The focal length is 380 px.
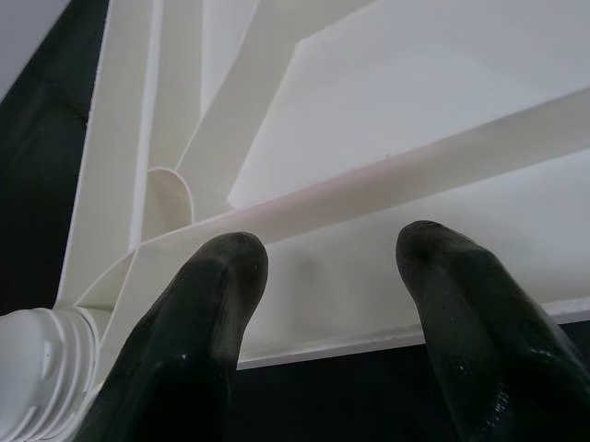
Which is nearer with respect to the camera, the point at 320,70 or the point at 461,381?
the point at 461,381

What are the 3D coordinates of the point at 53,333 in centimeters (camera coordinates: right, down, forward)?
(-9.4, 4.4, 14.3)

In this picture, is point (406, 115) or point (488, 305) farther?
point (406, 115)

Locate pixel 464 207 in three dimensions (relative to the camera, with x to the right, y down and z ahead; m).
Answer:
(0.059, -0.004, 0.135)

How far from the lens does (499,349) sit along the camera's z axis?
0.058m

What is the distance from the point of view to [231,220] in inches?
5.44

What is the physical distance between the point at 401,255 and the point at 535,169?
2.46 inches

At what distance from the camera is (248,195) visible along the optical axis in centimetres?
19.3

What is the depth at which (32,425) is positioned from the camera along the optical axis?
136 mm

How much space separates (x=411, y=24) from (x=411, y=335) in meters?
0.147

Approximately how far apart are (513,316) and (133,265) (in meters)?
0.130

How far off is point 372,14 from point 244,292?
16.9 cm

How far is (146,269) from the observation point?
0.147 m

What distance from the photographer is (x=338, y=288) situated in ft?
0.455

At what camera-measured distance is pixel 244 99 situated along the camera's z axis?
0.199m

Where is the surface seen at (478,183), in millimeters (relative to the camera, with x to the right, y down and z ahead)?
(63, -13, 134)

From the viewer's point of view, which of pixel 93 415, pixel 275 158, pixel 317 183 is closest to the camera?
pixel 93 415

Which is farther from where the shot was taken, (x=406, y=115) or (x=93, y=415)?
(x=406, y=115)

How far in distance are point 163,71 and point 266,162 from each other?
0.283 ft

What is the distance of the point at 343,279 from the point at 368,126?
0.071 m

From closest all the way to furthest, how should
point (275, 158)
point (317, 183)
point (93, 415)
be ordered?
point (93, 415)
point (317, 183)
point (275, 158)

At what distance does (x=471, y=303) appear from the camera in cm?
6.6

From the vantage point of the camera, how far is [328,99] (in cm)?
18.9
